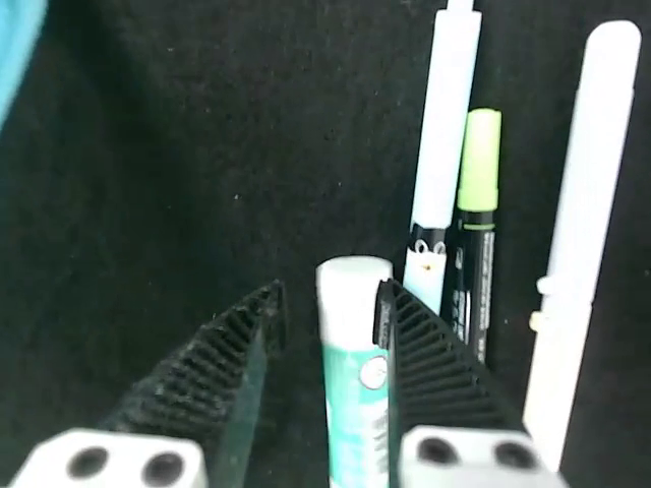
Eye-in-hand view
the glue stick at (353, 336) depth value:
12.9 cm
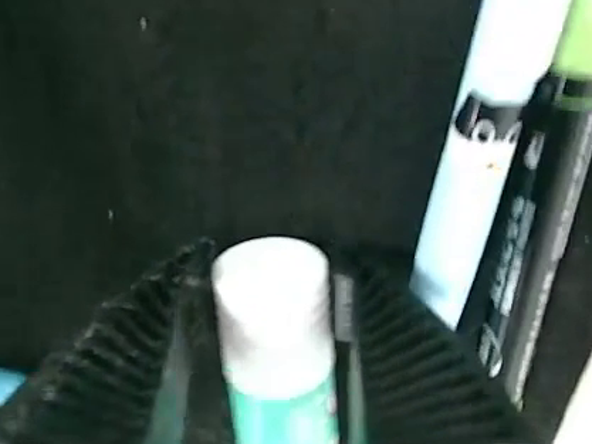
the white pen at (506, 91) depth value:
10.2 cm
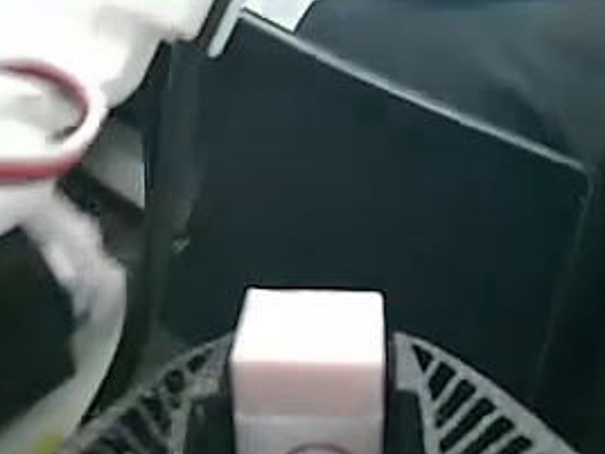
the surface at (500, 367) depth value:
64.5 cm
